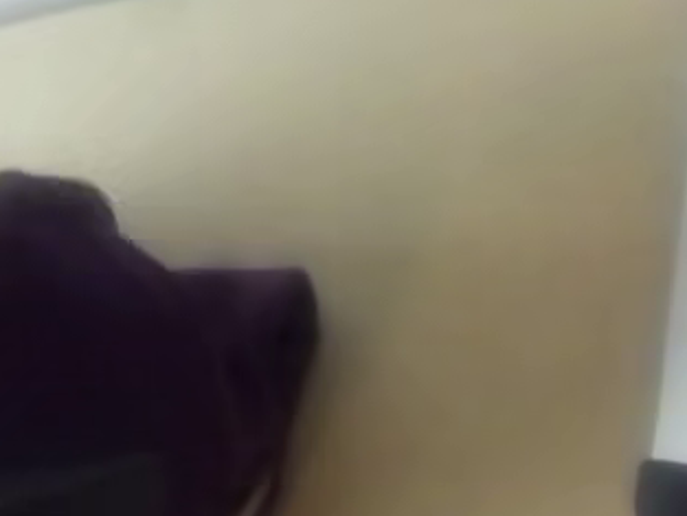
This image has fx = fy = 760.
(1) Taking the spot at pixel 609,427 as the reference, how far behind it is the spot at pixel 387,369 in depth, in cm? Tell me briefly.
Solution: Around 3.6 centimeters deeper.
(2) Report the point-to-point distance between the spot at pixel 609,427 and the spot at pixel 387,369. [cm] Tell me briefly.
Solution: About 7.3 centimeters.
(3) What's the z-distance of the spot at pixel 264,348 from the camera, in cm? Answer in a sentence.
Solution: The spot at pixel 264,348 sits about 23.3 centimeters away.
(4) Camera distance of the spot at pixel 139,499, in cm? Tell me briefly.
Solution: Around 9.4 centimeters.
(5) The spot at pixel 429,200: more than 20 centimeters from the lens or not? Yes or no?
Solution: Yes
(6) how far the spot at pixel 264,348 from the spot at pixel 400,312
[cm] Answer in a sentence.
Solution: The distance is about 4.8 centimeters.
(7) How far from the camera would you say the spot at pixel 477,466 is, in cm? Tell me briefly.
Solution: Estimated at 21.2 centimeters.
